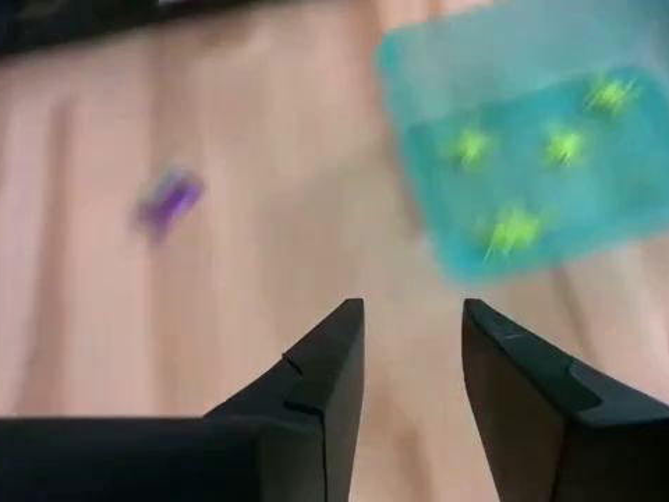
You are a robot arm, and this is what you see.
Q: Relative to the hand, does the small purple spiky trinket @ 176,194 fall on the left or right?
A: Left
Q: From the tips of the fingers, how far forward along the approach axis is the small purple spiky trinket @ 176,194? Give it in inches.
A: Roughly 6.7 inches
